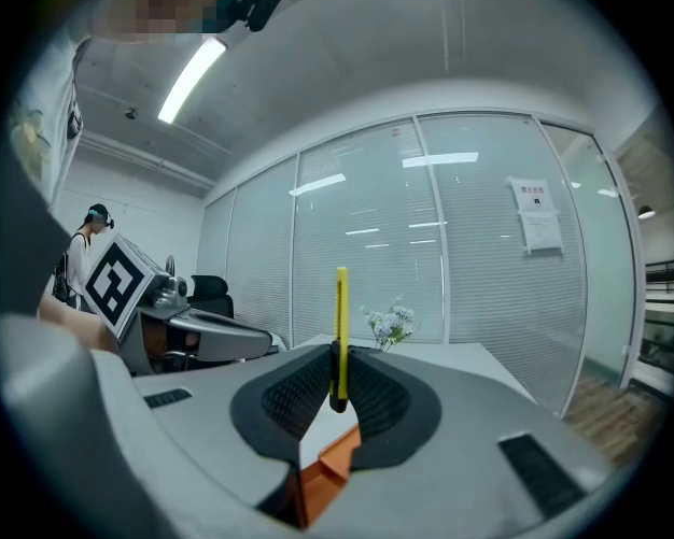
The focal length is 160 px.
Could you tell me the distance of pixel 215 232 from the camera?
2.17 metres

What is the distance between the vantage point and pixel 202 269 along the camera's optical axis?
2.30m

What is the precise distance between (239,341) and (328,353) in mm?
98

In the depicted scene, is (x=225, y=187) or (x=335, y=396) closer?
(x=335, y=396)

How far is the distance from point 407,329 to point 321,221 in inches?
42.24

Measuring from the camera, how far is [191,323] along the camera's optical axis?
113 millimetres

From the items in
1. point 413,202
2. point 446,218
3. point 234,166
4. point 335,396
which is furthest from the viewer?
point 234,166

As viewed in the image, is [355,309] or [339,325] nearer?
[339,325]

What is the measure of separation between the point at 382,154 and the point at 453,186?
0.59 meters

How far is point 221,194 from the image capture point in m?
2.23

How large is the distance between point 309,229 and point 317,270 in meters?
0.35

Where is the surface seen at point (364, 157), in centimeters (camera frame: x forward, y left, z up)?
(114.6, -22.3, 90.7)

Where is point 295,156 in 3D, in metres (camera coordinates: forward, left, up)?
(1.509, 0.450, 1.221)

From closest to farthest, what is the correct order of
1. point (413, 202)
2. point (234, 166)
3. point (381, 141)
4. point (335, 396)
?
point (335, 396), point (413, 202), point (381, 141), point (234, 166)

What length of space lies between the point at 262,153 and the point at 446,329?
2757 millimetres

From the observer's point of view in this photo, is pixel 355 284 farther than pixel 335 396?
Yes

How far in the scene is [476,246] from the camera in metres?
0.78

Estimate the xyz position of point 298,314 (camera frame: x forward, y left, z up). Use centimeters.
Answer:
(129.7, 31.5, -37.4)

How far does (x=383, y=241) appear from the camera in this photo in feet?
3.37

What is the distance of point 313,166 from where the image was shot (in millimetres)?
1372

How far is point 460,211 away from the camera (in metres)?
0.83

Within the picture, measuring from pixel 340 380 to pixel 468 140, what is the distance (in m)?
1.59

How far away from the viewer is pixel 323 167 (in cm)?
132.0
